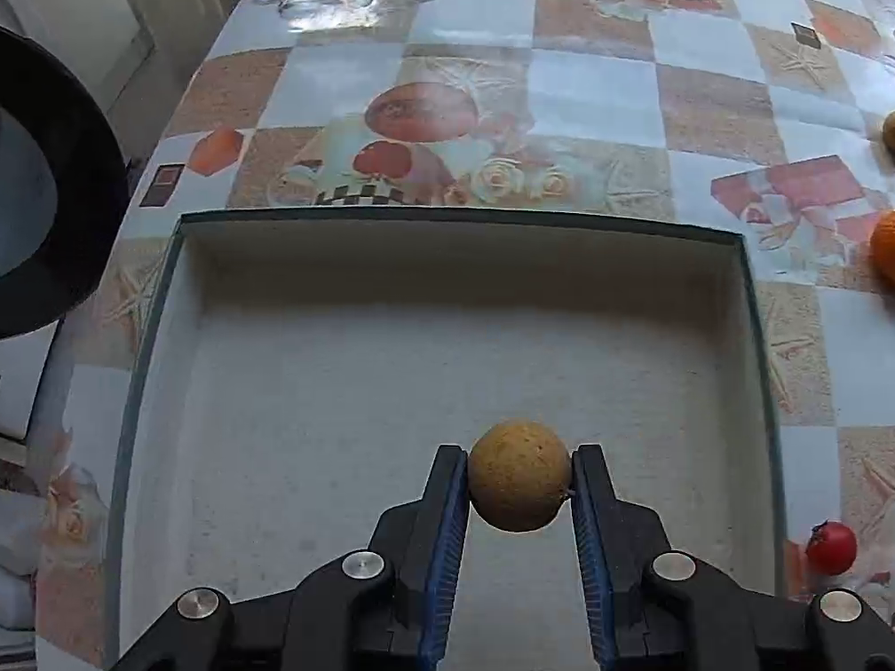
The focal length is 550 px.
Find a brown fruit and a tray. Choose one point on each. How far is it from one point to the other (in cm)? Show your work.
Brown fruit: pixel (517, 465), depth ≈ 10.7 cm
Tray: pixel (310, 357), depth ≈ 19.0 cm
Gap in the image plane ≈ 7.8 cm
Depth gap = 19.0 - 10.7 = 8.3 cm
Total distance = √(gap in the image plane² + depth gap²) = √(7.8² + 8.3²) = 11.4 cm
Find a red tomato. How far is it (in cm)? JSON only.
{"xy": [833, 541], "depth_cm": 16.1}
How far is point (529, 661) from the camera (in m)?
0.152
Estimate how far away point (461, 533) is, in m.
0.101
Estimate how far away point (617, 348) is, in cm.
19.8
